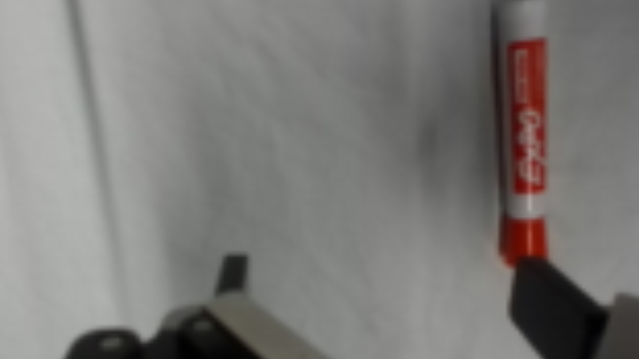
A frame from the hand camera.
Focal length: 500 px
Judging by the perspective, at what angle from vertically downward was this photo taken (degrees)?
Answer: 12
